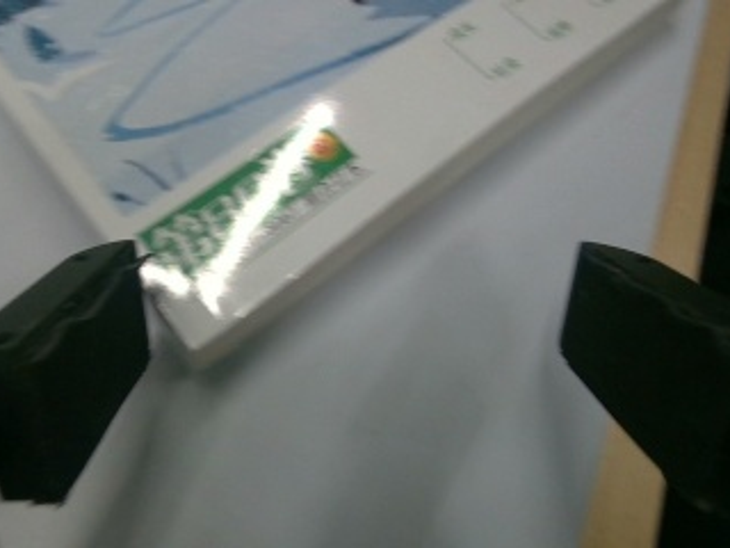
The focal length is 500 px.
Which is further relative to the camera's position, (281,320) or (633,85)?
(633,85)

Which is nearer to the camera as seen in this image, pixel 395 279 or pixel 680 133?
pixel 395 279

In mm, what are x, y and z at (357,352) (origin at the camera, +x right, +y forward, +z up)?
(-2, 118, -19)

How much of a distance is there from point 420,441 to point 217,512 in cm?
4.7

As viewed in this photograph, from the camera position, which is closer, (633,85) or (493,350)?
(493,350)

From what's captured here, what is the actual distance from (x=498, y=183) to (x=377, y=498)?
88 mm

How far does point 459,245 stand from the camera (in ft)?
0.43

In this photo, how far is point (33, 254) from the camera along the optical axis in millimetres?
115

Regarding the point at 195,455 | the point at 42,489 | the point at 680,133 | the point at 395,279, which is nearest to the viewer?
the point at 42,489

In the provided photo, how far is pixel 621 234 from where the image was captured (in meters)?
0.14

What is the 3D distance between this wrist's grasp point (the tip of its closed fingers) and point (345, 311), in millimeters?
9

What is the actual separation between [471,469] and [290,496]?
1.58 inches

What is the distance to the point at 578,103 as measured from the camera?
0.509 ft

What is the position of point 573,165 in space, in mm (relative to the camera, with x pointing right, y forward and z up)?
(59, 147, 31)

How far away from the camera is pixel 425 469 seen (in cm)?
11.0

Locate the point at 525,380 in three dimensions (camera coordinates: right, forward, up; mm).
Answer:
(38, 122, -25)

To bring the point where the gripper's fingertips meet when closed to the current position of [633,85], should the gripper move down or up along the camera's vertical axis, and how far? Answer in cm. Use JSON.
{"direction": "up", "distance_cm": 6.6}

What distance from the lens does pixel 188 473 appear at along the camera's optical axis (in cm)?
10.4

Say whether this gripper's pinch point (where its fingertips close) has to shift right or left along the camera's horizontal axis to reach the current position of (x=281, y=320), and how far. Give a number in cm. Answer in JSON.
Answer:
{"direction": "left", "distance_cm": 2.0}

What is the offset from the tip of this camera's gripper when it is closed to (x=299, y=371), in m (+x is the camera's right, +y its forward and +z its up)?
(-0.015, 0.001, -0.015)

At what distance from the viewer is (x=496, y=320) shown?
0.415ft

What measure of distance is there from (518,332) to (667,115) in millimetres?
90

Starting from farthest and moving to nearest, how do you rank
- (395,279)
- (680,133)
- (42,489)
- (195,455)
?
(680,133)
(395,279)
(195,455)
(42,489)

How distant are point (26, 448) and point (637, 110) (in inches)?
6.89

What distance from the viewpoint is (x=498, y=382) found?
0.12 m

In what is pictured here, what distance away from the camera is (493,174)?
142 mm
